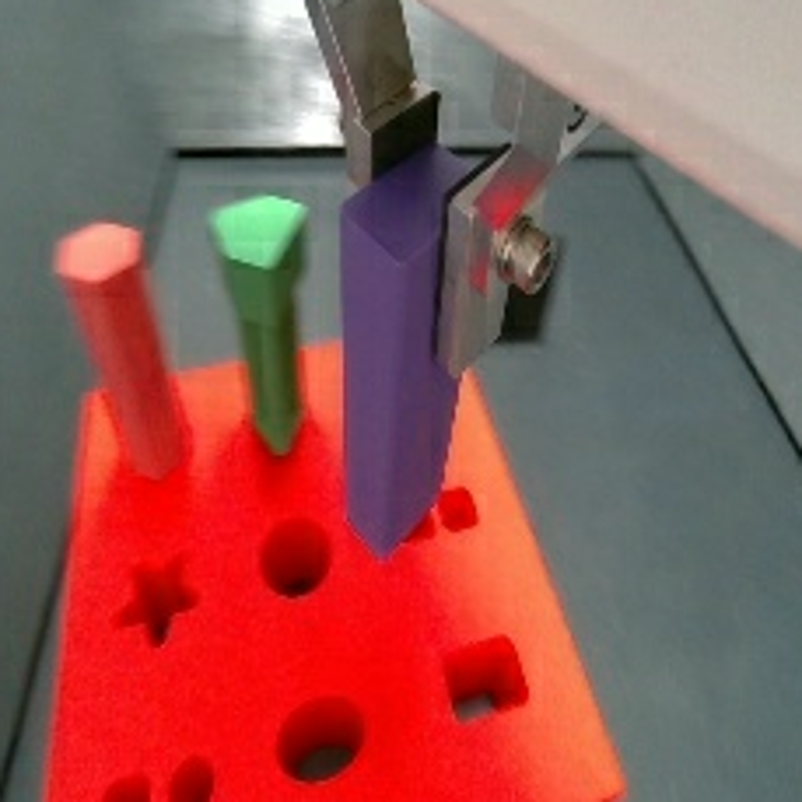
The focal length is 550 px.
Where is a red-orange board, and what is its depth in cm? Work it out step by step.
Position in the image: (229, 639)
Endpoints: (68, 600), (555, 600)
Size in the image = 555 - 68 = 487 px
Actual size ≈ 23.4 cm
Distance = focal length * actual size / size in the image = 550 * 23.4 / 487 = 26.4 cm
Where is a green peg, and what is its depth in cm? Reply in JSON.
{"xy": [260, 250], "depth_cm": 23.4}
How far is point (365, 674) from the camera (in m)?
0.247
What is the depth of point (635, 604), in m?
0.328
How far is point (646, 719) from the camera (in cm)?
29.3
